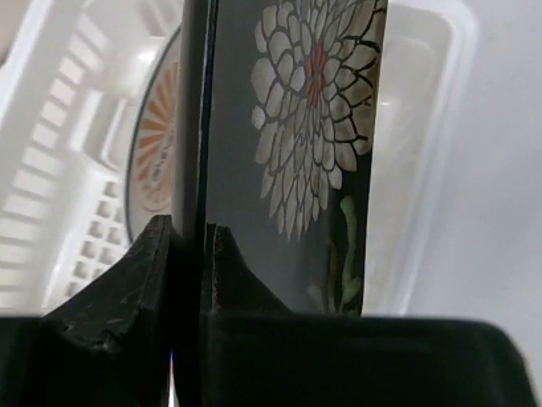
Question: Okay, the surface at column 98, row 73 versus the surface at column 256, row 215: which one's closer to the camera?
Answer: Looks like the surface at column 256, row 215.

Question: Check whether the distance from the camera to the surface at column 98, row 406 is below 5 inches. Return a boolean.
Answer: true

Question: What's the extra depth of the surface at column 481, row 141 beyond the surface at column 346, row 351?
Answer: My estimate is 17.3 inches.

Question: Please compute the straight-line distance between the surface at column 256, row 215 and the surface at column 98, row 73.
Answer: Close to 12.5 inches.

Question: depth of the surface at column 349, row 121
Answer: I'd estimate 9.9 inches.

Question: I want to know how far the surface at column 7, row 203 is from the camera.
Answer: About 15.4 inches from the camera.

